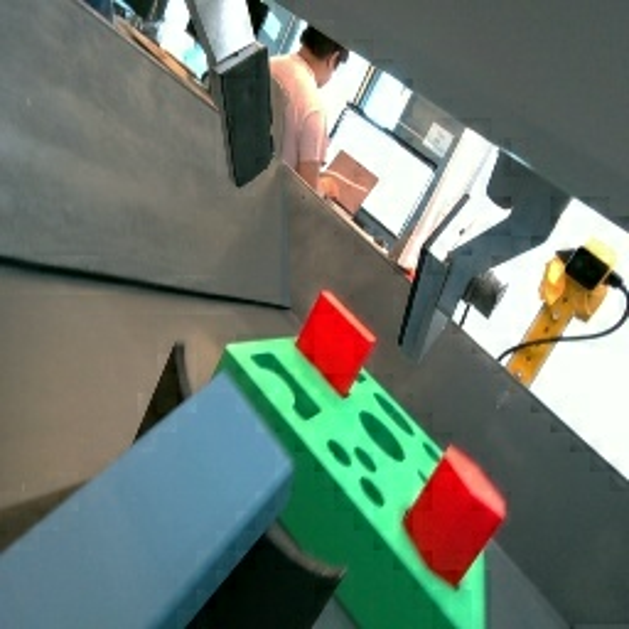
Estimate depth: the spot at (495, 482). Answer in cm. ~51.0cm.
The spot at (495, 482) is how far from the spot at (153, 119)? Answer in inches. ~21.6in.
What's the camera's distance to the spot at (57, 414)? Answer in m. ~0.226m.
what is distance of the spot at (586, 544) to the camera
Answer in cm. ~46.6cm.
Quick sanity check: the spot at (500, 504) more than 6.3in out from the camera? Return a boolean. True
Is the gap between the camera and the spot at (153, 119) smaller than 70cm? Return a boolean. True
